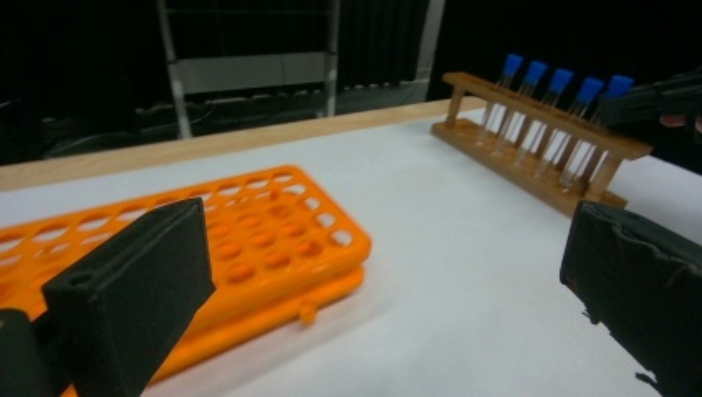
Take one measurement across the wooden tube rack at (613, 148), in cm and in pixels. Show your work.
Real span ≈ 21.5 cm
Opposite edges: (447, 116), (610, 181)
Apparent span = √((610 - 447)² + (181 - 116)²) = 175 px
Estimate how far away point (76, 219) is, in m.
0.236
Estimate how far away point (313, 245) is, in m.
0.236
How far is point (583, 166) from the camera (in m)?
0.463
